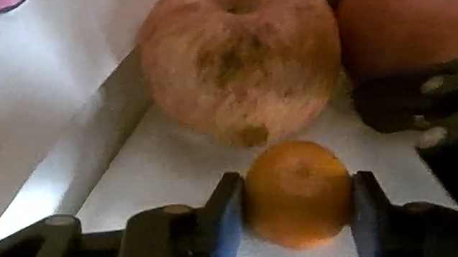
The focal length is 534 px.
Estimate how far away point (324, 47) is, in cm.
17.2
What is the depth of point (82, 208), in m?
0.170
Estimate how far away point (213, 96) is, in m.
0.160
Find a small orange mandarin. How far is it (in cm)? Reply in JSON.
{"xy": [297, 194], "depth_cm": 14.1}
